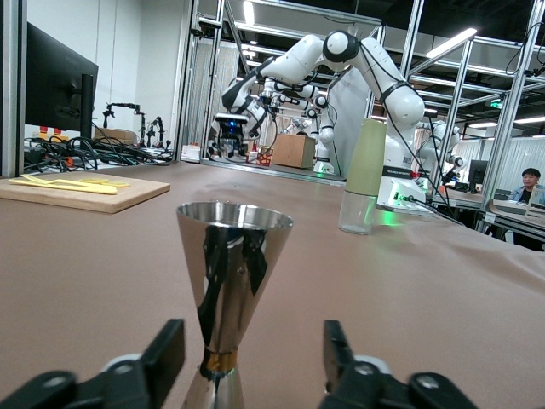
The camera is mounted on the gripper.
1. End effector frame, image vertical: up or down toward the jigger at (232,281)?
up
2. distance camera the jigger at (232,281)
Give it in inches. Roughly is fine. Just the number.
4
